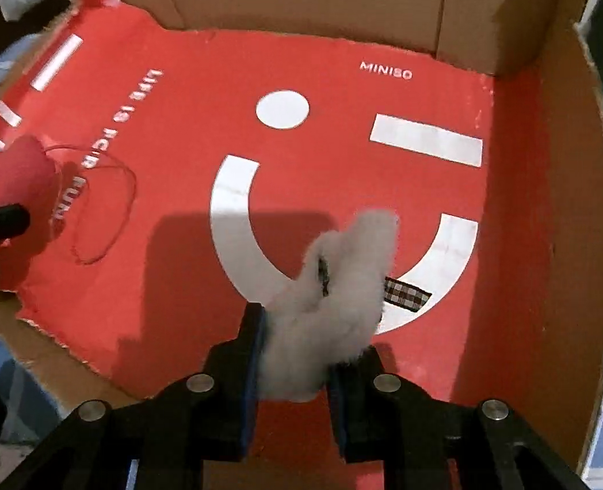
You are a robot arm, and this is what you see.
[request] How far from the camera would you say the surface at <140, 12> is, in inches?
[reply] 9.4 in
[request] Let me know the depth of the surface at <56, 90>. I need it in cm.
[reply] 21.0 cm
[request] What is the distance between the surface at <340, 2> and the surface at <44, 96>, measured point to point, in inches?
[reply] 9.2 in
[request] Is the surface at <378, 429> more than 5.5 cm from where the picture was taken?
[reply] Yes
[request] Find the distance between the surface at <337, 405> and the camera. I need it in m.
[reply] 0.080 m
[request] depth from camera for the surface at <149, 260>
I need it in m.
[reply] 0.171 m
